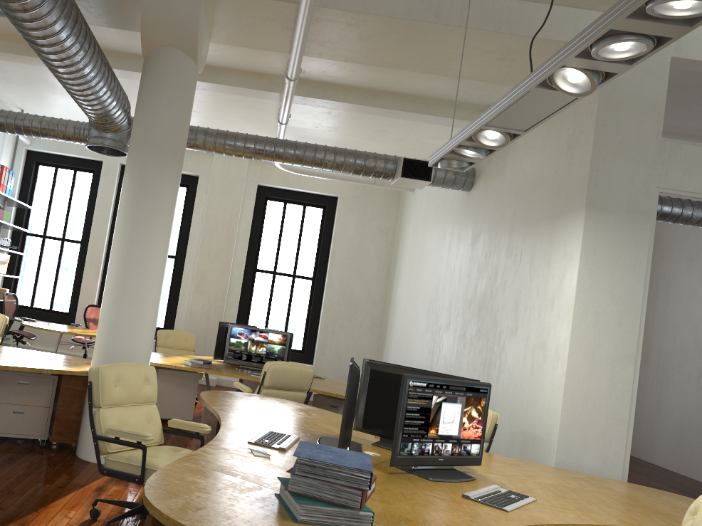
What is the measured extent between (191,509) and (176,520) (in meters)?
0.15

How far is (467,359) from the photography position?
7690mm

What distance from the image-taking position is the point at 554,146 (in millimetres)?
6398

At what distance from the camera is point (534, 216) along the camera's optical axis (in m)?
6.58

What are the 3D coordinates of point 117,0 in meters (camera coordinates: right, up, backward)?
(-2.13, 2.43, -5.55)

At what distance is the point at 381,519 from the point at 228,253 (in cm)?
946

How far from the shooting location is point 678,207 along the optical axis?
29.1ft

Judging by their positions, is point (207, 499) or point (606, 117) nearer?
point (207, 499)

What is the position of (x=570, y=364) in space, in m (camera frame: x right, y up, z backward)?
(1.73, -0.82, -5.54)

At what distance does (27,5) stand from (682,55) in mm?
5250

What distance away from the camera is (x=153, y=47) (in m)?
5.46

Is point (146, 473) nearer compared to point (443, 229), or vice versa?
point (146, 473)

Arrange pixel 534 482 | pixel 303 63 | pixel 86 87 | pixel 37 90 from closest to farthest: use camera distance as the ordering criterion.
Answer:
pixel 534 482 < pixel 86 87 < pixel 303 63 < pixel 37 90

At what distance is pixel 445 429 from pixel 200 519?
1.95 metres

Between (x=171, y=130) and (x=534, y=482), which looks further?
(x=171, y=130)

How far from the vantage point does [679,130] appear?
8.48m

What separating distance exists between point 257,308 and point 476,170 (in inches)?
479

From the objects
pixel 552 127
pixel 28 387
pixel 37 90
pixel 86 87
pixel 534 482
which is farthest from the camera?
pixel 37 90

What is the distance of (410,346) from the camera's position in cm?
1015

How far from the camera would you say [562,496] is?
3.88 metres

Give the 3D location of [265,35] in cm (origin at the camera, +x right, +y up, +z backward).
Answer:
(-82, 220, -605)

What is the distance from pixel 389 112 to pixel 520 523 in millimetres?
6157

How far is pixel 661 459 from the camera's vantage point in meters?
11.8
